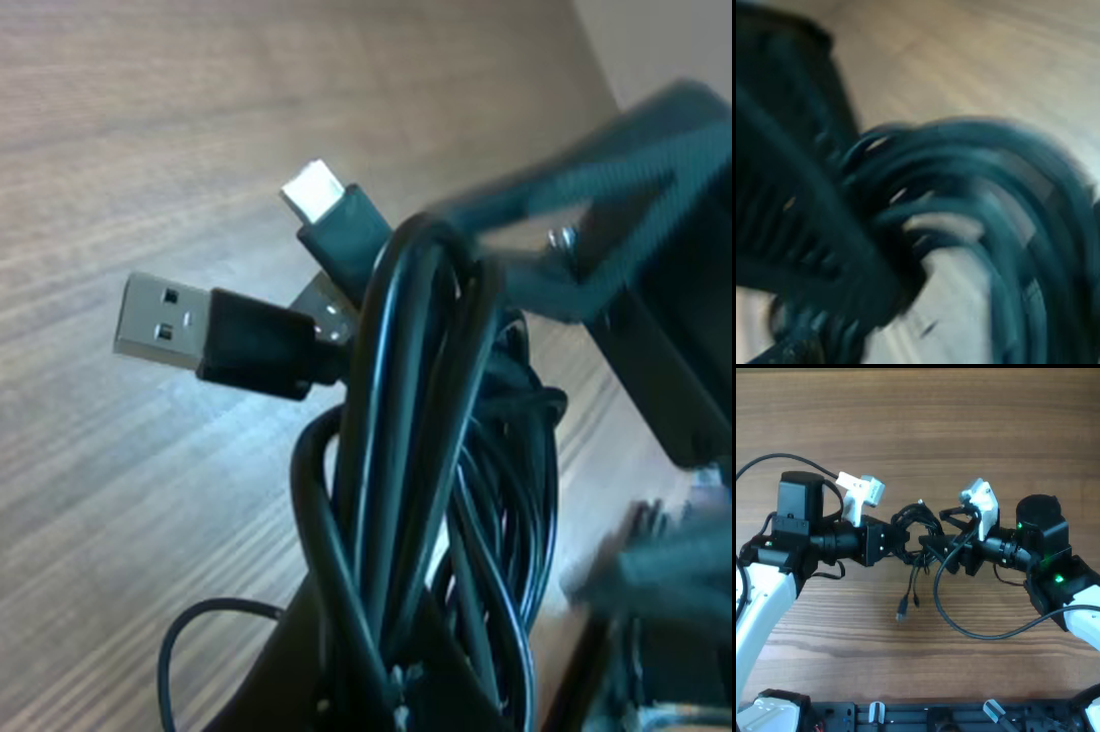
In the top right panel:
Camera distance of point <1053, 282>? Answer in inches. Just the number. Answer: 4.1
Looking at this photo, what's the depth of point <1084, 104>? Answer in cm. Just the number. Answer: 40.7
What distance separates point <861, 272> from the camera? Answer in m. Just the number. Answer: 0.127
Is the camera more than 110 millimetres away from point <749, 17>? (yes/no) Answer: yes
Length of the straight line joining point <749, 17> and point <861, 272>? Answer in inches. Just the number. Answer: 3.0
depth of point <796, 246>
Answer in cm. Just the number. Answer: 13.3
